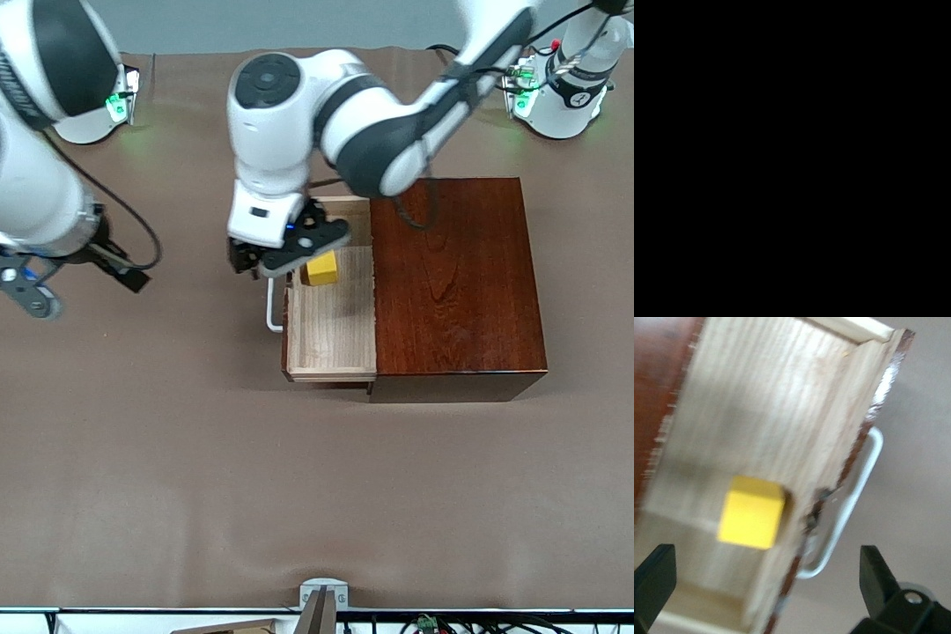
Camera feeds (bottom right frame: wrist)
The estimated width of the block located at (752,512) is 5 centimetres.
